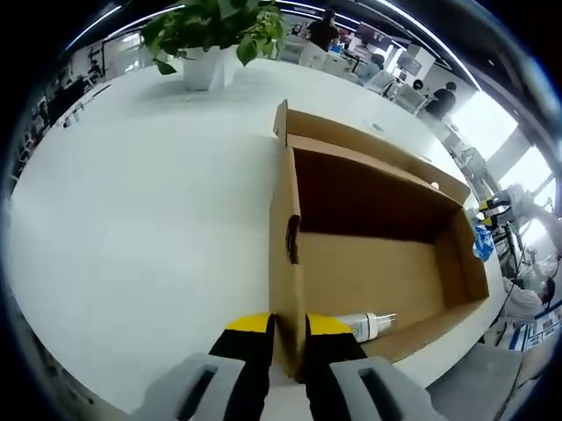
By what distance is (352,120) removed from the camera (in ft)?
1.325

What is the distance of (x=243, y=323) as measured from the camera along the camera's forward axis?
0.091 metres

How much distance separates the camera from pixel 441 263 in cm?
23.3

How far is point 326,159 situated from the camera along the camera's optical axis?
13.9 centimetres

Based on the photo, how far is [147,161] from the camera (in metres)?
0.200

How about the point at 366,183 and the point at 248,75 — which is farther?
the point at 248,75

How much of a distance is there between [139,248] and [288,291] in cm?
17.1

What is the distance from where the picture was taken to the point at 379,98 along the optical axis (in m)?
0.691

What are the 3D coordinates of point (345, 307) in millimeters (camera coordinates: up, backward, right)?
(-82, -175, 58)

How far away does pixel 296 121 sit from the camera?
0.250 m

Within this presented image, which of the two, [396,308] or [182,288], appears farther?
[396,308]

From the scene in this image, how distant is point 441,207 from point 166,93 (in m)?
0.645

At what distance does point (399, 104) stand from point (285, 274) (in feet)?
10.716

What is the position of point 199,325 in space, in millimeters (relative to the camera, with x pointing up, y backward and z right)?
(-88, -137, -81)

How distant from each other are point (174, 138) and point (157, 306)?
251mm

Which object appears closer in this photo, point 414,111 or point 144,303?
point 144,303

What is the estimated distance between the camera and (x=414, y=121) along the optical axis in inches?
27.99

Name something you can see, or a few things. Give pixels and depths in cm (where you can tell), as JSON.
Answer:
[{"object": "potted plant", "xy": [211, 39]}, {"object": "white table", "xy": [132, 219], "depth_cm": 16.0}, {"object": "open cardboard shoe box", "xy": [378, 263], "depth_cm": 21.1}, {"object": "small white bottle", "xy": [369, 326], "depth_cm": 14.2}]
